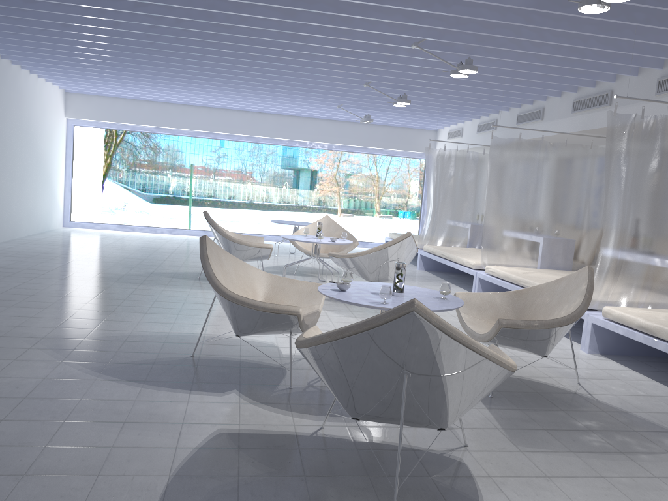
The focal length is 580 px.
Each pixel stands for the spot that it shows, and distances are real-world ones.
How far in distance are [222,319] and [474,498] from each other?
2839 mm

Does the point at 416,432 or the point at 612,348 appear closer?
the point at 416,432

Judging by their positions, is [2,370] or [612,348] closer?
[2,370]

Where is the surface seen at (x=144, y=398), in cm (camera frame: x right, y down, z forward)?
(-93, 73, 283)

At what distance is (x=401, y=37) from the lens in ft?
17.3

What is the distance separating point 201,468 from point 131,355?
151cm

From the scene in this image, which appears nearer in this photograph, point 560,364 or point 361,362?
point 361,362

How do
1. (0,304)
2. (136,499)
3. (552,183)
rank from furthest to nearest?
(552,183), (0,304), (136,499)

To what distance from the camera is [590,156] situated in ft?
22.1

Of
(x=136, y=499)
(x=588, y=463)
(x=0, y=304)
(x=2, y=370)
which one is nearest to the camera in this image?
(x=136, y=499)

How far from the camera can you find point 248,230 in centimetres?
1296

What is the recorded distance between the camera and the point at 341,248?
7.62 meters

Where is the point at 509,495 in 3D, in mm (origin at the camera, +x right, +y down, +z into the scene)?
(663, 927, 2190)

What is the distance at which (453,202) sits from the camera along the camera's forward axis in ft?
29.0

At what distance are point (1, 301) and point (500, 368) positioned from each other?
4085mm

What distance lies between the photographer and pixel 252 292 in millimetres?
3718

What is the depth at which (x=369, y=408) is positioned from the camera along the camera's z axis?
2187 mm

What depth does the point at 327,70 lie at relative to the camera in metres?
6.93

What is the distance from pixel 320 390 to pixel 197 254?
18.6 ft

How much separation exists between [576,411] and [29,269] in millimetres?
5436

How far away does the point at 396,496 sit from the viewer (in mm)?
1954

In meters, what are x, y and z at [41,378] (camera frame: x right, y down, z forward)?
(-1.52, 0.66, 3.00)

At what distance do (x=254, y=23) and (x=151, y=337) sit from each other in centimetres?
287
